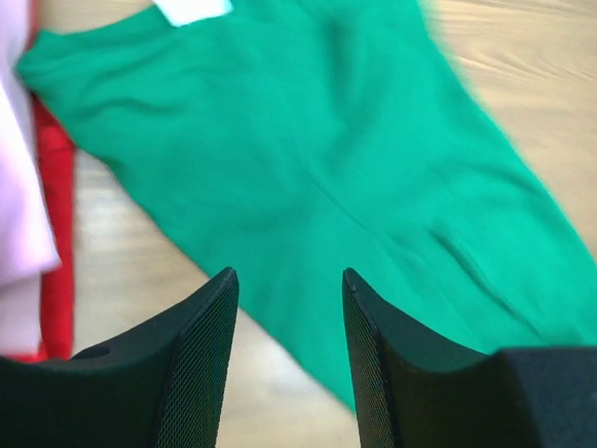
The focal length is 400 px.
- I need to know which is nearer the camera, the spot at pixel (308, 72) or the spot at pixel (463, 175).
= spot at pixel (308, 72)
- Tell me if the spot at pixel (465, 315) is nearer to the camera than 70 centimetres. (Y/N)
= Y
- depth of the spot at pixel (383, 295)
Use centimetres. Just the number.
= 28.5
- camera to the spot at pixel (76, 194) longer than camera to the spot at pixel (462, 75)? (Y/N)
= N
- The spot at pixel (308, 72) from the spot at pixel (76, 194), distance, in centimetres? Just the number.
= 15.6
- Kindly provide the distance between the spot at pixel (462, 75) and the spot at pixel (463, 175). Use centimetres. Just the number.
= 7.9
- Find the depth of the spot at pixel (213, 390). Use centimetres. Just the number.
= 10.6
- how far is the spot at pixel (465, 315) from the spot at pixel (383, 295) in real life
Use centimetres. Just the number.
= 7.8
